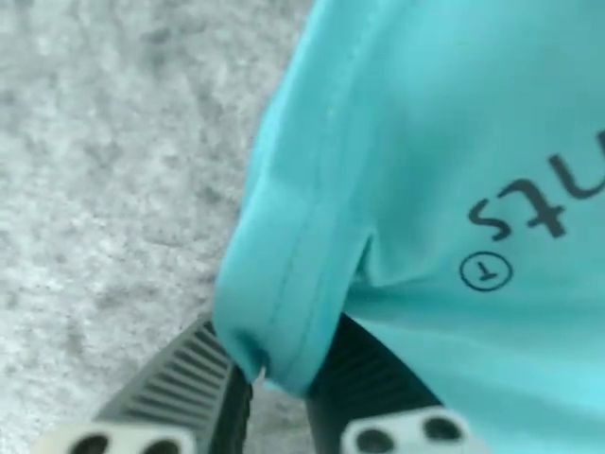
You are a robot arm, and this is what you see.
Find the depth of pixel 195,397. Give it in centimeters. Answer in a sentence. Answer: The distance from the camera to pixel 195,397 is 8.5 cm.
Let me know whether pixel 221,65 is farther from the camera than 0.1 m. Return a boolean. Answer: False
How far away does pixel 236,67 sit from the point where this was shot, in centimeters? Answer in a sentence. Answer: The camera is separated from pixel 236,67 by 7.7 cm.
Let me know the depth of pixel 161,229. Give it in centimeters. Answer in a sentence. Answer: Pixel 161,229 lies at roughly 10.9 cm from the camera.
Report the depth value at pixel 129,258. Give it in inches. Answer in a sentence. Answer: The z-distance from the camera to pixel 129,258 is 4.7 in.
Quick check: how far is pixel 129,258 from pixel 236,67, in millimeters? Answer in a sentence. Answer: distance from pixel 129,258 to pixel 236,67 is roughly 67 mm
